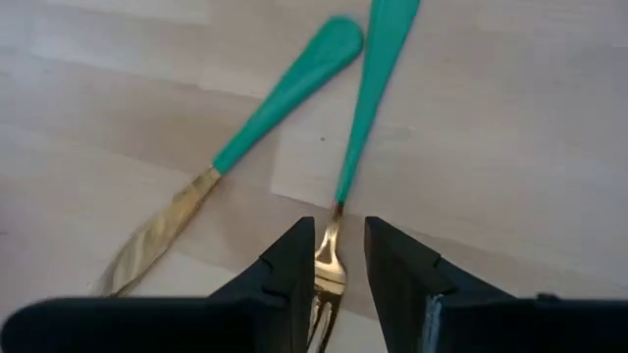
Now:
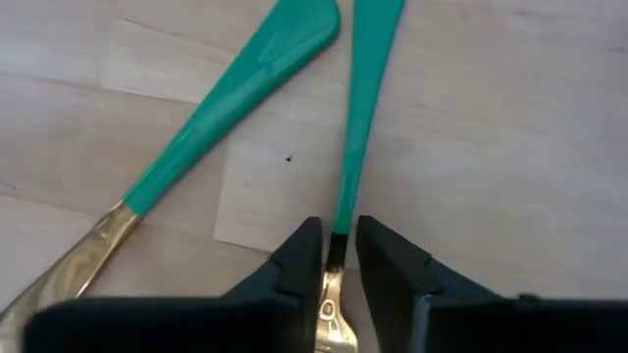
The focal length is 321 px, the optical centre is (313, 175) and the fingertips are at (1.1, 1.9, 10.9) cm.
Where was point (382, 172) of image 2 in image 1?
[386, 152]
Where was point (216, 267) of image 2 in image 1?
[272, 210]
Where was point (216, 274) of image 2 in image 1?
[273, 218]
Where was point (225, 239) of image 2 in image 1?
[279, 193]
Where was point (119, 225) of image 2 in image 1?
[205, 183]
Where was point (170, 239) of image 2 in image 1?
[242, 192]
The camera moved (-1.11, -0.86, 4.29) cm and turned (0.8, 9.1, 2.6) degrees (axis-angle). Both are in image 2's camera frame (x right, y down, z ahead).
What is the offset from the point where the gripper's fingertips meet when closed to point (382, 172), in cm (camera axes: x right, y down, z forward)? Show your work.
Match in image 1: (386, 152)
Lens distortion: small
Without the rotation = (386, 152) rotated by (-0.8, -9.1, -2.6) degrees = (333, 155)
Disparity in x = 333 − 382 = -49 px
Pixels from centre = 333 − 313 = 20 px
Depth = (focal length × move right − pixels from centre × move ahead) / disparity = (321 × (-1.11) − 20 × 4.29) / (-49) = (-356.31 − 85.8) / (-49) = -442.11 / (-49) = 9.0 cm
Right of the camera = (x − centre x) × depth / focal length = (382 − 313) × 9.0 / 321 = 1.9 cm
Down from the camera = (y − centre y) × depth / focal length = (172 − 175) × 9.0 / 321 = -0.1 cm
From the fingertips = (right, down, depth) − fingertips = (1.9, -0.1, 9.0) − (1.1, 1.9, 10.9) = (0.8, -2.0, -1.9) cm
Is that point where the fingertips would close? no
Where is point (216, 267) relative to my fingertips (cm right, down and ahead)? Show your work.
Match in image 1: (272, 210)
Lens distortion: small
Without the rotation = (272, 210) rotated by (-0.8, -9.1, -2.6) degrees = (220, 219)
Disparity in y = 219 − 267 = -48 px
Pixels from centre = 219 − 175 = 44 px
Depth = (focal length × move down − pixels from centre × move ahead) / disparity = (321 × (-0.86) − 44 × 4.29) / (-48) = (-276.06 − 188.76) / (-48) = -464.82 / (-48) = 9.7 cm
Right of the camera = (x − centre x) × depth / focal length = (216 − 313) × 9.7 / 321 = -2.9 cm
Down from the camera = (y − centre y) × depth / focal length = (267 − 175) × 9.7 / 321 = 2.8 cm
From the fingertips = (right, down, depth) − fingertips = (-2.9, 2.8, 9.7) − (1.1, 1.9, 10.9) = (-4.0, 0.9, -1.2) cm
Is that point where the fingertips would close? maybe
